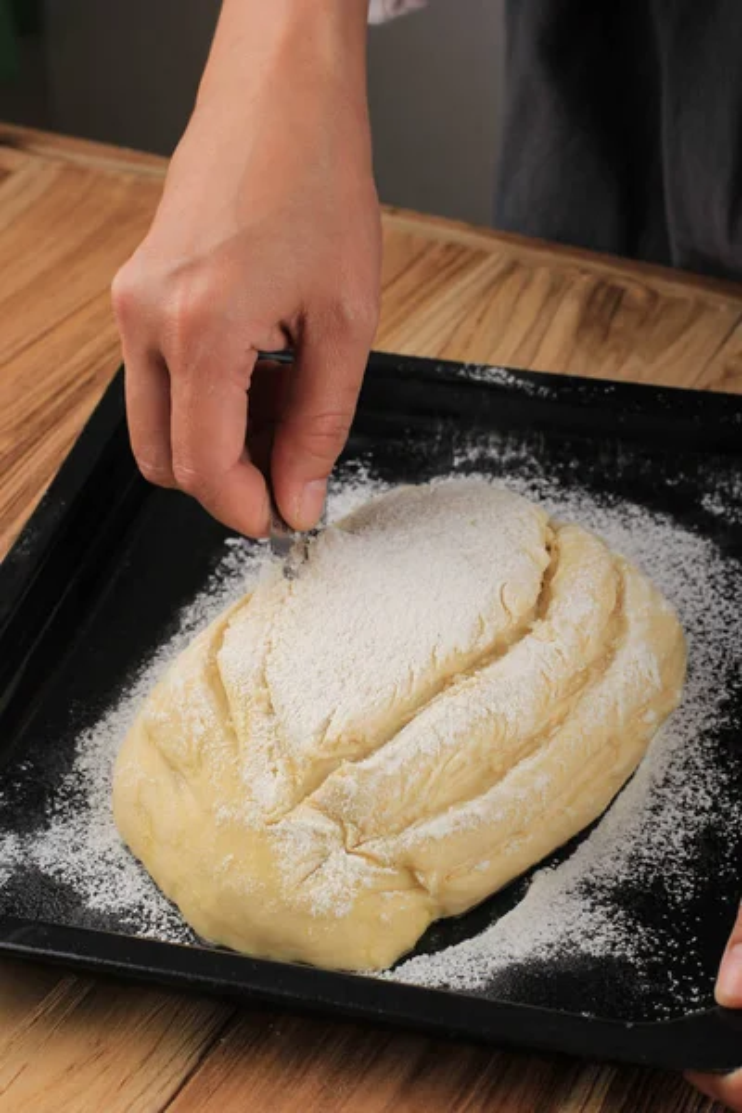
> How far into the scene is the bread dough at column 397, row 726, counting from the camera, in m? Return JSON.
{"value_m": 0.889}
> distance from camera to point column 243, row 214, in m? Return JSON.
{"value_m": 0.849}
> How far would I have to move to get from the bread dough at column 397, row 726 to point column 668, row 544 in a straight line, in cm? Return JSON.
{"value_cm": 21.1}
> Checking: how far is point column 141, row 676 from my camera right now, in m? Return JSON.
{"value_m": 0.964}
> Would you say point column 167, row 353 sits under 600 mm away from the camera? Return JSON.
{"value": false}
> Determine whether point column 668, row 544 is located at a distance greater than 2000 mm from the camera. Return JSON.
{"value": false}
